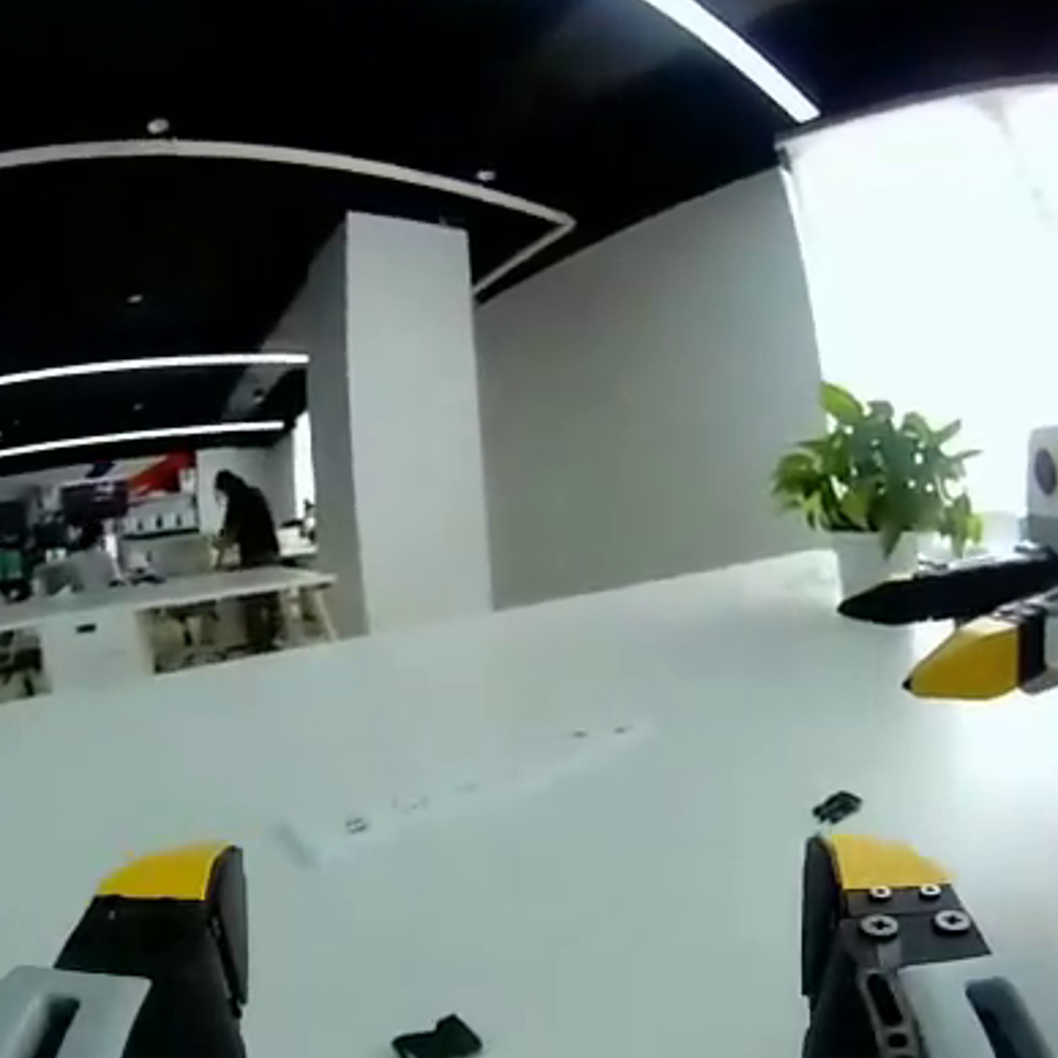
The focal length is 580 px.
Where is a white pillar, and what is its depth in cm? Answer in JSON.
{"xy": [383, 306], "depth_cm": 260.7}
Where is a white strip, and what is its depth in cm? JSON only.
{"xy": [194, 429], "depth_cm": 491.8}
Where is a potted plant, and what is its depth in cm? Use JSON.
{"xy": [879, 481], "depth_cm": 68.8}
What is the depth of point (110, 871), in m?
0.24
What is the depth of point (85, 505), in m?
4.08
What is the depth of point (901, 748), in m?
0.33
